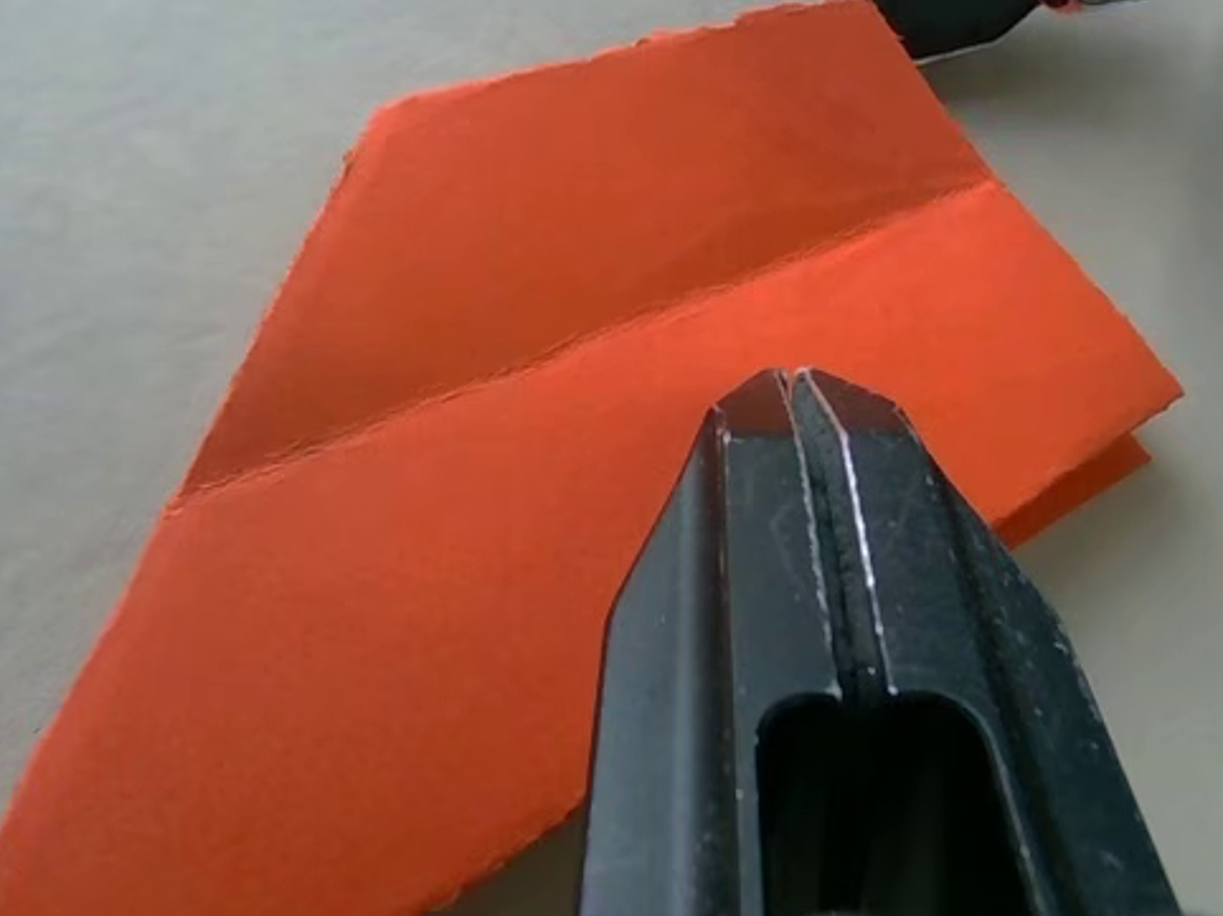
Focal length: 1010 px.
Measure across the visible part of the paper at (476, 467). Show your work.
True size ≈ 11.7 cm
Opposite edges: (39, 746), (973, 152)
Size in the image = √((973 - 39)² + (746 - 152)²) = 1107 px
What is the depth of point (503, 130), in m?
0.117
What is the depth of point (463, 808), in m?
0.080
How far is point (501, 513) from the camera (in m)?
0.094
